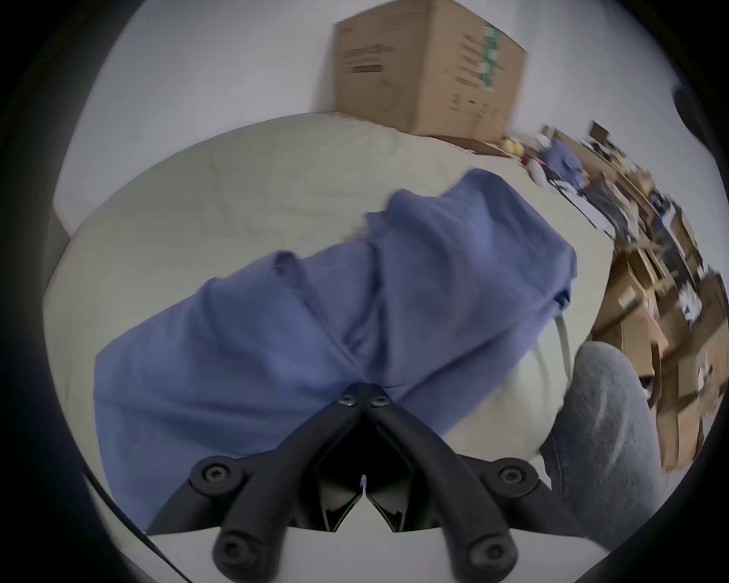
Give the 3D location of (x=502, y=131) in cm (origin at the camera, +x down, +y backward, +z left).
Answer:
(-67.6, -61.6, -57.7)

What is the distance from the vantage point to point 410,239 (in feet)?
0.532

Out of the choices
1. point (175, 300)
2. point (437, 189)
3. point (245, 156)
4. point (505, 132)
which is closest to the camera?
point (175, 300)

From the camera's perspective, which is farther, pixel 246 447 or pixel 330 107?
pixel 330 107

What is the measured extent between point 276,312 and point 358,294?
0.056 metres

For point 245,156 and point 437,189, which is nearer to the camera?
point 437,189

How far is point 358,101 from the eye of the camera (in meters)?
0.635

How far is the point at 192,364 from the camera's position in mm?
108

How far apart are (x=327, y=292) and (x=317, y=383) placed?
0.060 m

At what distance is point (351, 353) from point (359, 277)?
56mm

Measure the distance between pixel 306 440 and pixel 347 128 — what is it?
703mm

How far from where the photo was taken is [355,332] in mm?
135

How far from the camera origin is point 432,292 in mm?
142

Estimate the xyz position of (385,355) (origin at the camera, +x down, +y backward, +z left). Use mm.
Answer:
(38, -126, -12)

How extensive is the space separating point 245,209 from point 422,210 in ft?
0.712

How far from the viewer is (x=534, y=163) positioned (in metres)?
0.434

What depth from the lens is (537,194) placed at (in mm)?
369

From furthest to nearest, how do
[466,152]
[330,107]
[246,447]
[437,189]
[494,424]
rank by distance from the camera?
[330,107], [466,152], [437,189], [494,424], [246,447]

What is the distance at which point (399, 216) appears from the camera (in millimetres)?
171

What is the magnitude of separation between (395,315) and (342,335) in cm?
3.6

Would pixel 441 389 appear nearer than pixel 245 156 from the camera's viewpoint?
Yes

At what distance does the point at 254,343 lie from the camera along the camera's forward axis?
4.57 inches

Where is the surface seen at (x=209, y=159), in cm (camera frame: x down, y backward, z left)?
(-33.9, -38.7, 39.7)
